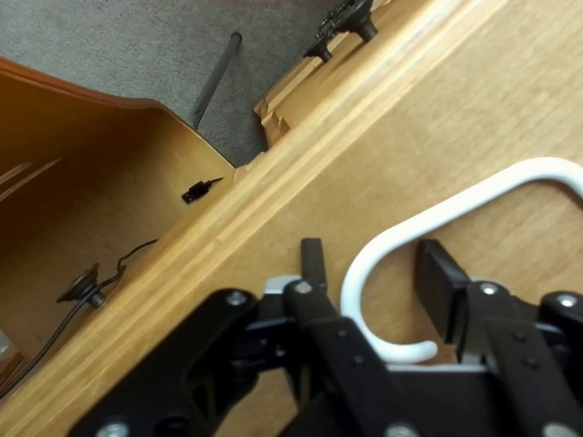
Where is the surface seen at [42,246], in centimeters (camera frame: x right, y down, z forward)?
(-28.9, 3.2, 51.5)

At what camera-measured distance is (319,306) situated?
0.381 feet

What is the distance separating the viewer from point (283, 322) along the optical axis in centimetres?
11.8

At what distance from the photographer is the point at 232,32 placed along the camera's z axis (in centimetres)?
83.6

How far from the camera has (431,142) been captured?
0.529 feet

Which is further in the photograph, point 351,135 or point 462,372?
point 351,135

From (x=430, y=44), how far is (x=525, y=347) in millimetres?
107

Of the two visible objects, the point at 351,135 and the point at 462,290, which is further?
the point at 351,135

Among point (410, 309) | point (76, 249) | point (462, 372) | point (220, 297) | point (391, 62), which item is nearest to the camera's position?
point (462, 372)

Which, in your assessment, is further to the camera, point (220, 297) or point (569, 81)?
point (569, 81)

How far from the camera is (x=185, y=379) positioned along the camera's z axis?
89 millimetres

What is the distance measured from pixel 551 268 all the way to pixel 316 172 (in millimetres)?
104

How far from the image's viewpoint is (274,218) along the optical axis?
0.539ft

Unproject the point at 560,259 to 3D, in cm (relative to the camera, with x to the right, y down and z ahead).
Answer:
(10.8, 1.6, 18.0)

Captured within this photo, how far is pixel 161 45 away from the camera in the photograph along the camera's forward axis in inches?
32.74

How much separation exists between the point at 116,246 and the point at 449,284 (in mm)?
470

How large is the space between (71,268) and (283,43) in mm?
562

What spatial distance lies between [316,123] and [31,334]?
55.1 cm

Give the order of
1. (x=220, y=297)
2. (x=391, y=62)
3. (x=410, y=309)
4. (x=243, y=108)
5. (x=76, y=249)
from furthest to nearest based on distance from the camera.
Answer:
(x=243, y=108)
(x=76, y=249)
(x=410, y=309)
(x=391, y=62)
(x=220, y=297)

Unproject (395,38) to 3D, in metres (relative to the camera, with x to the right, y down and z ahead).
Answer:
(0.037, -0.064, 0.159)

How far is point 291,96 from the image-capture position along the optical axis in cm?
44.2

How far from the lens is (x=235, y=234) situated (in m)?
0.168

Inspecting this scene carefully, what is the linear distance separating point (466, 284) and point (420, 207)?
0.145ft
